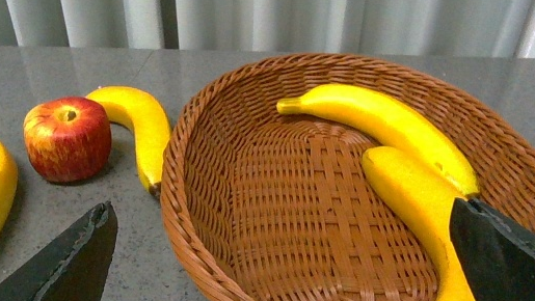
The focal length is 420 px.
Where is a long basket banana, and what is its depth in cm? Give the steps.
Location: (397, 126)
Edge pixels: (308, 92), (468, 163)
Apparent size = √((468 − 308)² + (163 − 92)²) = 175 px
Real size ≈ 15.7 cm
Depth = focal length × real size / apparent size = 420 × 15.7 / 175 = 37.7 cm
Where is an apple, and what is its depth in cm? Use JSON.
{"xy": [67, 129], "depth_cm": 33.8}
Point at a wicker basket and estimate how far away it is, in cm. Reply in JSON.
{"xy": [279, 229], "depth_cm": 29.6}
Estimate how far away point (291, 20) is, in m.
0.650
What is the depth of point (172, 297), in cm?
25.9
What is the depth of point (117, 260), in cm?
28.5
